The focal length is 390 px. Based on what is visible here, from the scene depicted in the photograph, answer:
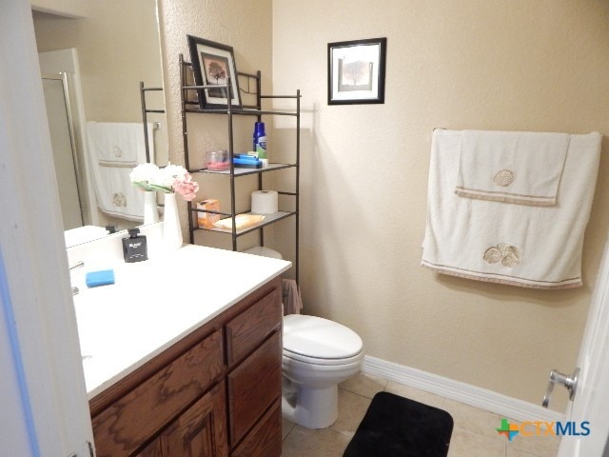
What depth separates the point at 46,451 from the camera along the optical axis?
479mm

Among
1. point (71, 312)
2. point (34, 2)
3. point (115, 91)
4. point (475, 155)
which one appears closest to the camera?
point (71, 312)

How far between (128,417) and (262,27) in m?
1.88

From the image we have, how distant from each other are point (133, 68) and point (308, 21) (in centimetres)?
98

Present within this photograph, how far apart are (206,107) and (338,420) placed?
1.59 metres

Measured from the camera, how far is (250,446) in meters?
1.37

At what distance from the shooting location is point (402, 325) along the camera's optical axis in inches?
84.0

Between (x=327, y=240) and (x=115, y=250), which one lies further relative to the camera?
(x=327, y=240)

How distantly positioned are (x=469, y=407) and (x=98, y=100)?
2.18 metres

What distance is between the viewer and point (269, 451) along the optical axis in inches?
59.9

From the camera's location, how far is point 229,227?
1.76 m

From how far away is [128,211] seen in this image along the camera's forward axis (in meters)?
1.54

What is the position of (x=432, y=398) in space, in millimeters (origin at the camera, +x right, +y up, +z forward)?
(682, -905, 2082)

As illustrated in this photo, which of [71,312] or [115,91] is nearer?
[71,312]

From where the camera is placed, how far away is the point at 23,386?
0.45 metres

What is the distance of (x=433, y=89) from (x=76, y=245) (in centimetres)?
161

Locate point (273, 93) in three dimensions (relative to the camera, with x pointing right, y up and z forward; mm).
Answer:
(-173, 754, 2188)

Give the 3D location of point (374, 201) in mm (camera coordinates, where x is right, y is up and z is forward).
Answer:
(366, 142, 2045)

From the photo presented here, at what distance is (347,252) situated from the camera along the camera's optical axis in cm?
219

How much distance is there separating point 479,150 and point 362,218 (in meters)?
0.66

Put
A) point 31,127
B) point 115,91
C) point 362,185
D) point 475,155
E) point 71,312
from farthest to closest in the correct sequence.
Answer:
point 362,185
point 475,155
point 115,91
point 71,312
point 31,127

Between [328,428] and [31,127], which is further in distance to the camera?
[328,428]

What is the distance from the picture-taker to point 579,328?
174cm
